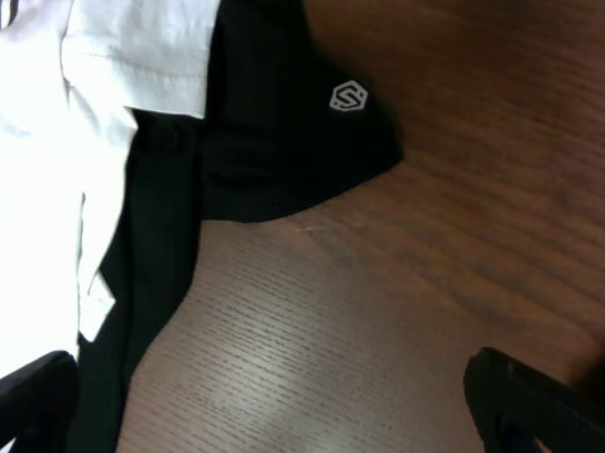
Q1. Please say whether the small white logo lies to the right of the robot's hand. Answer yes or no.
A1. Yes

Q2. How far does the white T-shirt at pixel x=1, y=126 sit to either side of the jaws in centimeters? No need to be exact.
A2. 14 centimeters to the left

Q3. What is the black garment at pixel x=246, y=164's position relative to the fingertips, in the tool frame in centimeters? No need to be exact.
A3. 1 centimeter to the left, 1 centimeter up, 13 centimeters forward

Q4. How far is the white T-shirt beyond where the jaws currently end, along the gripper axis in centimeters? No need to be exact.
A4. 15 centimeters

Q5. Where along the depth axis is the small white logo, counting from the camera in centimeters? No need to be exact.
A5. 21 centimeters

